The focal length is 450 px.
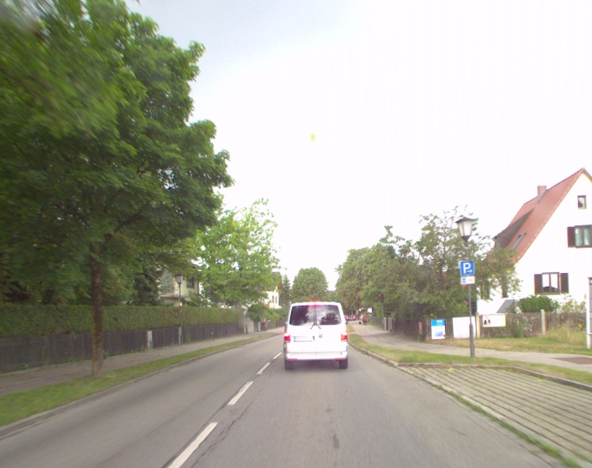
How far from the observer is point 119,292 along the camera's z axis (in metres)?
20.6

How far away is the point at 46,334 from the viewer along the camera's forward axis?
1547 cm

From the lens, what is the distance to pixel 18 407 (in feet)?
28.2

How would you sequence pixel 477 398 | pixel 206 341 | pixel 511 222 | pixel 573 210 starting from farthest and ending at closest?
pixel 511 222 → pixel 206 341 → pixel 573 210 → pixel 477 398

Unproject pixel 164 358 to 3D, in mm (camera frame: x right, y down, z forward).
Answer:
(-5593, 5248, 19172)

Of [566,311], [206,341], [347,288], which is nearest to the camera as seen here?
[566,311]

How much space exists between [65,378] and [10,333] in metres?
2.29

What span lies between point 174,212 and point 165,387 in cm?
450

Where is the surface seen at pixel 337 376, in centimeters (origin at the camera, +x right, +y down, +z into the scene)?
(109, 367, 1147)

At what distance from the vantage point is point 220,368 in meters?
14.7

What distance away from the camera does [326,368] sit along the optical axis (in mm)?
13051

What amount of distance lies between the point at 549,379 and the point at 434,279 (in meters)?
11.6

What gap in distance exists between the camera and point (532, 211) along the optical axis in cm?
3124

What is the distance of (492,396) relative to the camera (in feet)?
24.7

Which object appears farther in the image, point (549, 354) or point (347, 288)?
point (347, 288)

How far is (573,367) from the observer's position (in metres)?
9.95

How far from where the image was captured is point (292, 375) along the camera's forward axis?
11.9 meters

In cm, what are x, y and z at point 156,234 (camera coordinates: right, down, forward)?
(-461, 10, 1570)

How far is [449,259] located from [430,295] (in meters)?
2.10

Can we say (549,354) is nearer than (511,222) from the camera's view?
Yes

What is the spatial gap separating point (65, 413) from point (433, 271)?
51.1 feet

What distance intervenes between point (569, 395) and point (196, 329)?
83.3ft

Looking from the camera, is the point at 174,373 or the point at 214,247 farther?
the point at 214,247
